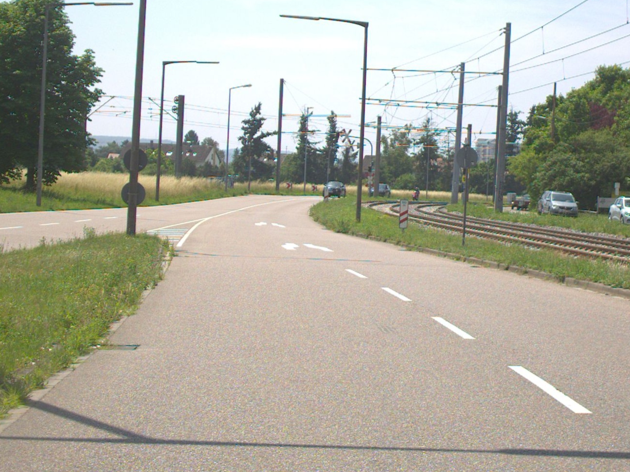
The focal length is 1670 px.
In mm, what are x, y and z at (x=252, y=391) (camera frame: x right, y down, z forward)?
(-469, 1158, 12529)

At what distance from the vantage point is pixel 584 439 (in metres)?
10.3

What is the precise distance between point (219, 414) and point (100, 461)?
6.17 ft

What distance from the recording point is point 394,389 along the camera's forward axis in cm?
1277

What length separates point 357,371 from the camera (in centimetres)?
1405

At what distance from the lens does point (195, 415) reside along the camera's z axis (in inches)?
436

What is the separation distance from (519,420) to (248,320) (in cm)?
838

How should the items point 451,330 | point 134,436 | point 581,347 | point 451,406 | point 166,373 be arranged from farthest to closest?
point 451,330
point 581,347
point 166,373
point 451,406
point 134,436

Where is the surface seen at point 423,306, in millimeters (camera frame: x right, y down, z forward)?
(1419, 919, 21647)

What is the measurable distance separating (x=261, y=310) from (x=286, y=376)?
23.4ft

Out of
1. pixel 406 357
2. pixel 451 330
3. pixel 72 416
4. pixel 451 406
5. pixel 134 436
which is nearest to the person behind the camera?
pixel 134 436

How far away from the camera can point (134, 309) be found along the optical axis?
63.5ft

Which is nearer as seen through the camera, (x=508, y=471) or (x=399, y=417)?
(x=508, y=471)

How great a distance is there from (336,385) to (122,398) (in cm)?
184

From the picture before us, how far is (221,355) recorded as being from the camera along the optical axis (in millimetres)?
15175

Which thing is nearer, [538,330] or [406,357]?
[406,357]

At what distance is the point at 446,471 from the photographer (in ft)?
29.5

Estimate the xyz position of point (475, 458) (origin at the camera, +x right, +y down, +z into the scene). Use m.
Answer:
(0.91, 1.25, 9.42)

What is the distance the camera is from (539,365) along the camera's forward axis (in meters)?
14.7

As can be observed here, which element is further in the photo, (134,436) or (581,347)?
(581,347)

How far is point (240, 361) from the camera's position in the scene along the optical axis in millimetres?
14714

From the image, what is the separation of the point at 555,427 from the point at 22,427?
3.40 m

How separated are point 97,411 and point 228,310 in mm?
9228
